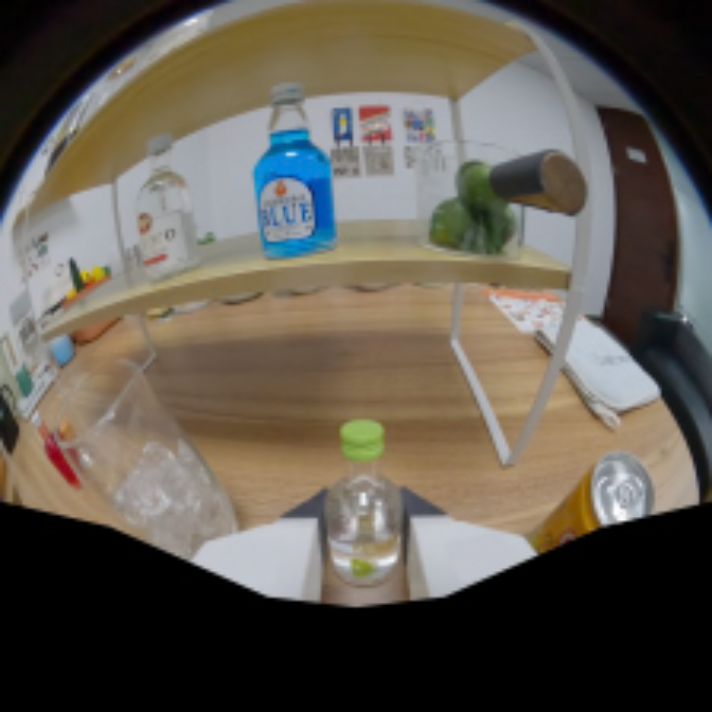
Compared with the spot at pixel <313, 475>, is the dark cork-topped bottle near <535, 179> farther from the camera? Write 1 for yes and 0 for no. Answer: 0
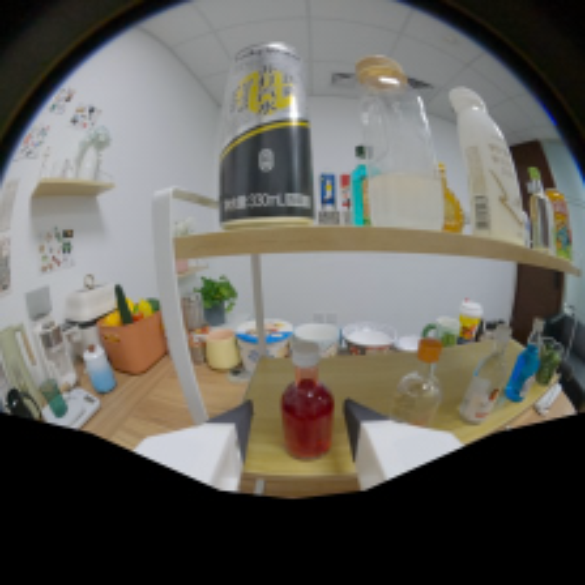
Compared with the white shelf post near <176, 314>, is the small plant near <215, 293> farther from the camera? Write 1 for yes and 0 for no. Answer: 1
